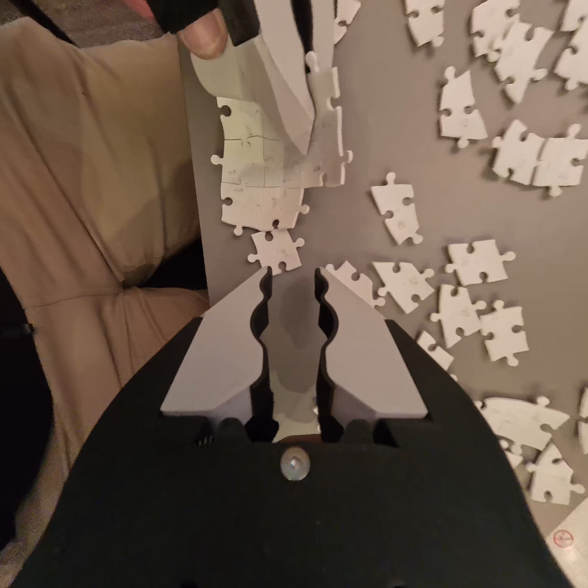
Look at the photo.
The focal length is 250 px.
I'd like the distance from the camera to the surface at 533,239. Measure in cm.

15.5 cm

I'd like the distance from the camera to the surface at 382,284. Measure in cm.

16.3 cm

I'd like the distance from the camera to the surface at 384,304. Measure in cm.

16.4 cm

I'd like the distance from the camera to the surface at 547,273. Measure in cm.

15.6 cm

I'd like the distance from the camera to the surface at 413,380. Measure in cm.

7.1 cm

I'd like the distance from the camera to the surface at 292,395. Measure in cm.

17.3 cm

